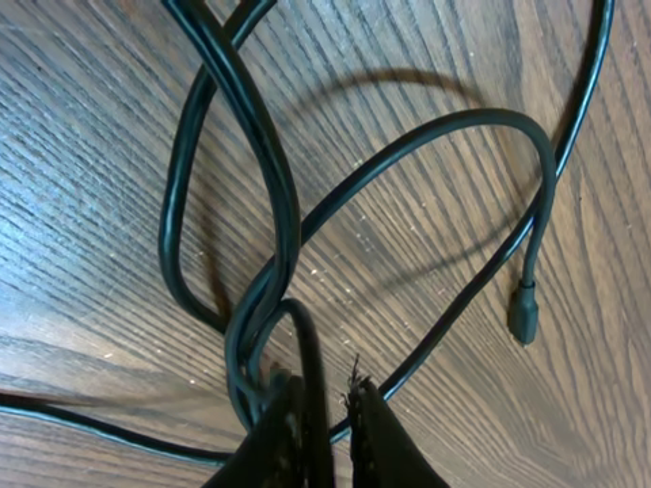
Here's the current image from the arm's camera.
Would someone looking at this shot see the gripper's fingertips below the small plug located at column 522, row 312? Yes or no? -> Yes
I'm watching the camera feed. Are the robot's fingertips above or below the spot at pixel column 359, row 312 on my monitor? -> Below
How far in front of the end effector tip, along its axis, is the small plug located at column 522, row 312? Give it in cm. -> About 9.1 centimeters
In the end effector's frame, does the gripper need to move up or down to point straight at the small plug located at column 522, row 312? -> Down
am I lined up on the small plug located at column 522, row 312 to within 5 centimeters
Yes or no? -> No
